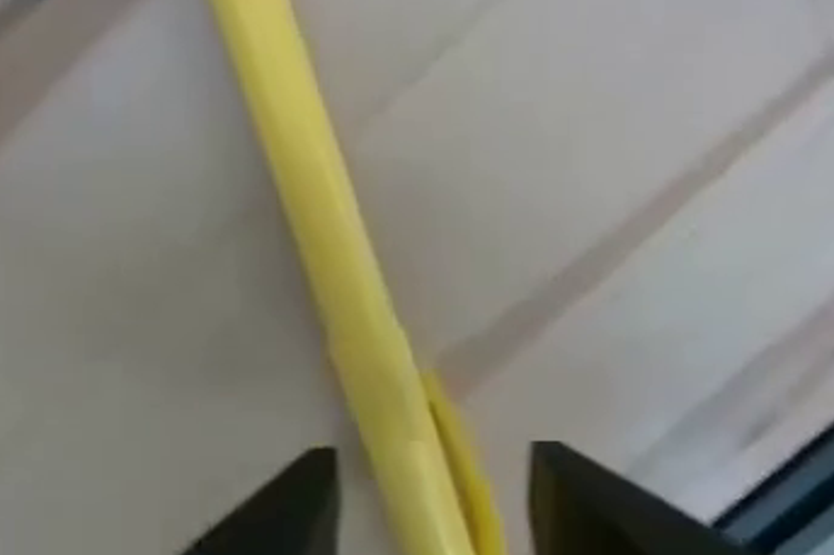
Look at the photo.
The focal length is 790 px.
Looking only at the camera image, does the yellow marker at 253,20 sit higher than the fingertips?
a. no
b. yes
b
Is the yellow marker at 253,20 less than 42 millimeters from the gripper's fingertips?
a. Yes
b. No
b
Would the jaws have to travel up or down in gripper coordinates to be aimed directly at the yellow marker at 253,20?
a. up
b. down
a
